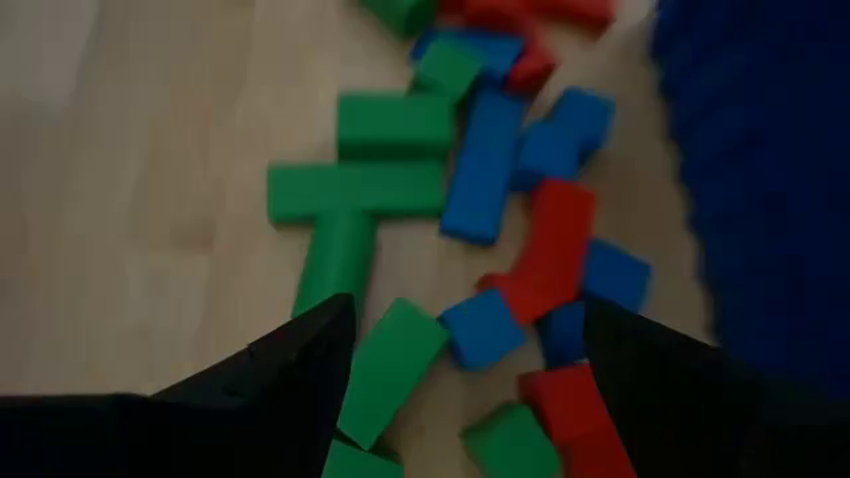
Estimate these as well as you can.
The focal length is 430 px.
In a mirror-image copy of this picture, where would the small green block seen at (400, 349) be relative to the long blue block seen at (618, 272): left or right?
right
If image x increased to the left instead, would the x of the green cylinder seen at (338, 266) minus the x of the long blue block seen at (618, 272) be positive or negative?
positive
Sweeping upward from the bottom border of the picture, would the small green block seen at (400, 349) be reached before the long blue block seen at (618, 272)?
yes
